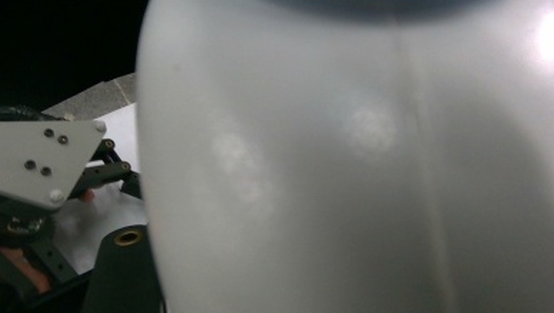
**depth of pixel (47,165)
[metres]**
0.154 metres

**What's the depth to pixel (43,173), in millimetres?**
153 millimetres

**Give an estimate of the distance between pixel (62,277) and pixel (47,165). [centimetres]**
7.4 centimetres

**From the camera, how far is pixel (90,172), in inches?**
8.9 inches

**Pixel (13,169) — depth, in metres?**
0.143 metres

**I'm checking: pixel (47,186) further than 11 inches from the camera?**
no

